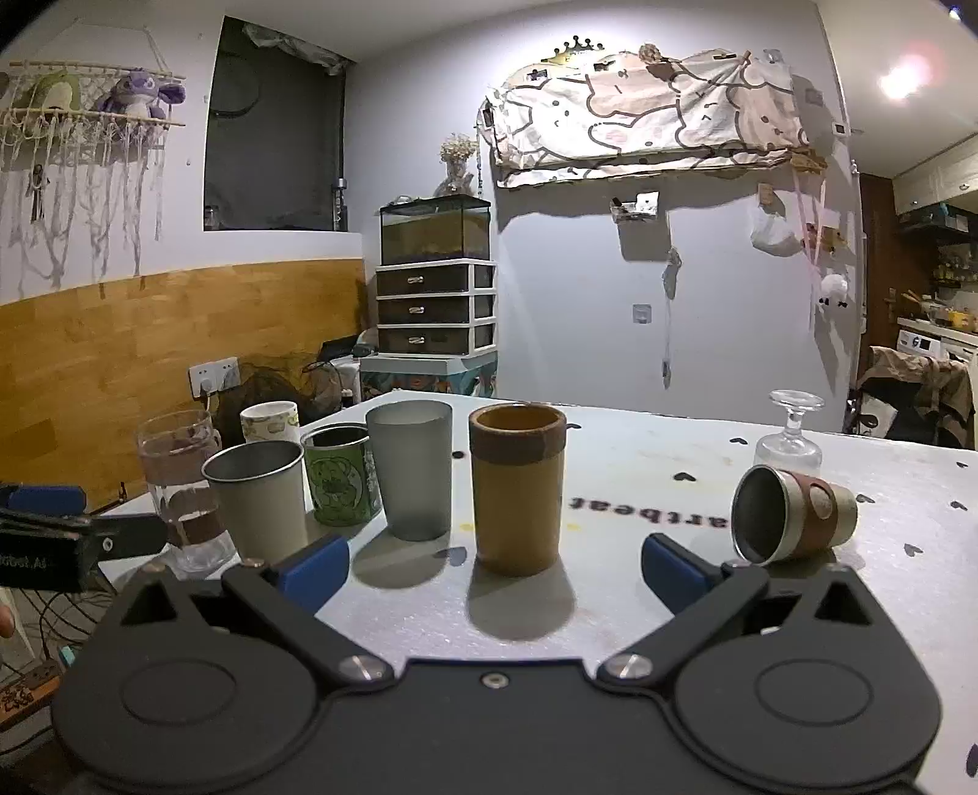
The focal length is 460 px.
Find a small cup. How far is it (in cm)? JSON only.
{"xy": [792, 515], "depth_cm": 28.0}
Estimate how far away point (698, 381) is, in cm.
121.7
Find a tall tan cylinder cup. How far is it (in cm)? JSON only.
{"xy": [518, 490], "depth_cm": 31.3}
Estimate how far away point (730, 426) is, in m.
0.650
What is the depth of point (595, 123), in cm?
108.5
